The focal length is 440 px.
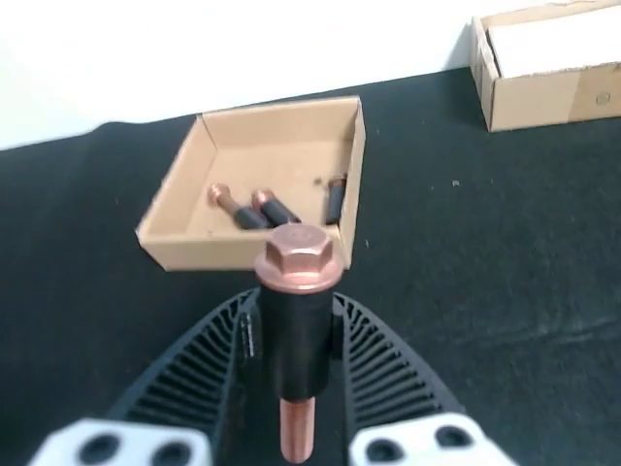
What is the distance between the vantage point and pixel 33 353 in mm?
351

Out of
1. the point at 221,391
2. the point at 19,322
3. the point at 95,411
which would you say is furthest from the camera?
the point at 19,322

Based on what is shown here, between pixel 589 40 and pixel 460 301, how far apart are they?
0.255m

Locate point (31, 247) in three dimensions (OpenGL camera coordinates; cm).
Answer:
(-26.6, -2.0, -42.9)

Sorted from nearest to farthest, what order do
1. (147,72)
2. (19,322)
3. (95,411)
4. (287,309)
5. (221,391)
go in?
1. (221,391)
2. (287,309)
3. (95,411)
4. (19,322)
5. (147,72)

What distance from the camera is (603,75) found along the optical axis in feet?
1.083

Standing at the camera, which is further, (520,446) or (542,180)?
(542,180)

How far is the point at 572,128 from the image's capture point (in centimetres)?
35.8

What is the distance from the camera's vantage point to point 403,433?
0.076 meters

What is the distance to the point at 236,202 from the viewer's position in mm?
396

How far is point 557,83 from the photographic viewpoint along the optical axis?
1.108 ft

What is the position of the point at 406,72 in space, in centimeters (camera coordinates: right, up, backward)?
(10.4, 15.9, -45.5)

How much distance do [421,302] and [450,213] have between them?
80mm

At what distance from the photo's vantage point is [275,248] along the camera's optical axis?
0.111m

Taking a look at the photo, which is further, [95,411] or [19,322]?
[19,322]

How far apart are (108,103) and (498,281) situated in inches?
17.14

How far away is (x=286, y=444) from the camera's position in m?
0.141

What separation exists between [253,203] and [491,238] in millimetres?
189

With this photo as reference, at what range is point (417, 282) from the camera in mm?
303

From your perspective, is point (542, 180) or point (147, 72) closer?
point (542, 180)

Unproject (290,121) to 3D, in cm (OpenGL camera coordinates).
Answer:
(-1.4, 9.6, -40.6)

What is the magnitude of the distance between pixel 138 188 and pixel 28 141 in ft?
0.640

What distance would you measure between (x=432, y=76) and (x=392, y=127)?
0.275ft
